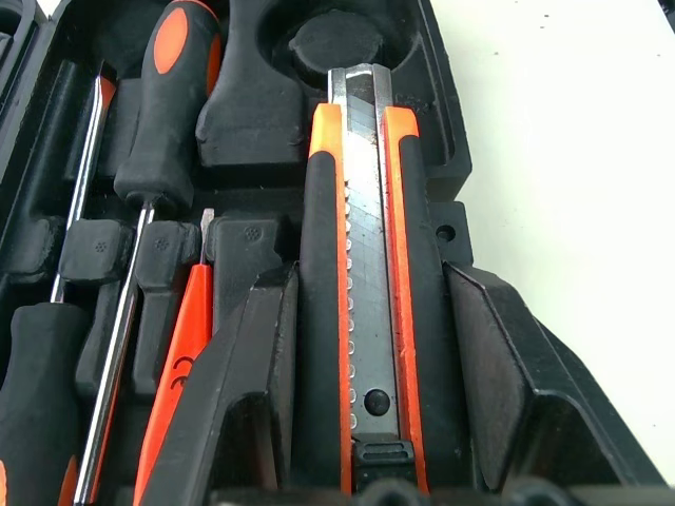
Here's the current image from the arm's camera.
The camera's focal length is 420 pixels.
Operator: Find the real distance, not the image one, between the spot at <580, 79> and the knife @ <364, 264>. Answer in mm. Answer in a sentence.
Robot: Taking depth into account, the spot at <580, 79> and the knife @ <364, 264> are 130 millimeters apart.
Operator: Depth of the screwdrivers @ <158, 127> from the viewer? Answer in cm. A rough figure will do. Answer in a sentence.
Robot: The range from the camera to the screwdrivers @ <158, 127> is 13 centimeters.
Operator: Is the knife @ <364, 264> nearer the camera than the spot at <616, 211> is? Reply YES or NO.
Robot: YES.
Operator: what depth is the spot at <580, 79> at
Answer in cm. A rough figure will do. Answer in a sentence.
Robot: Seen from the camera, the spot at <580, 79> lies at a depth of 16 centimeters.
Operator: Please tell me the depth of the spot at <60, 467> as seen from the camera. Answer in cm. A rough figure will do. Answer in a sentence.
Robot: Measured from the camera, the spot at <60, 467> is 10 centimeters away.
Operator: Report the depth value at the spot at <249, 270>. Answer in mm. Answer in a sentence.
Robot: The camera is separated from the spot at <249, 270> by 111 millimeters.
